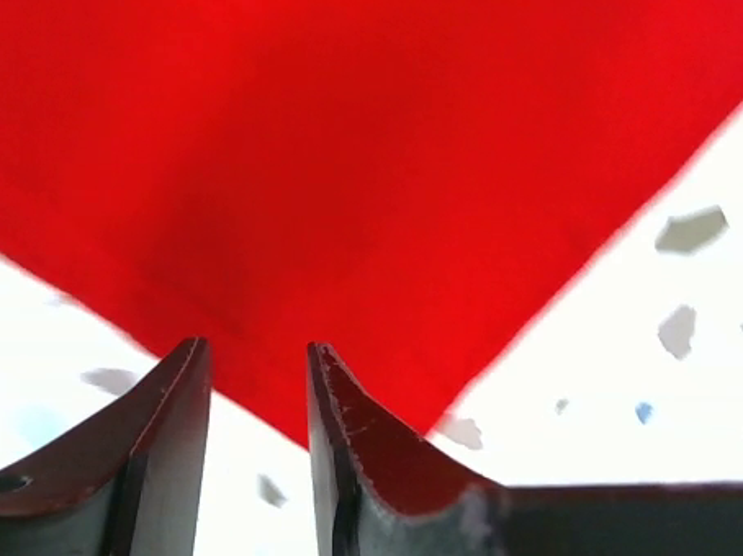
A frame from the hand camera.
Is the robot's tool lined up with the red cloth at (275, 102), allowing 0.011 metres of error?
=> nope
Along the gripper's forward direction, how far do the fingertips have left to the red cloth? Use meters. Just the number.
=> 0.064
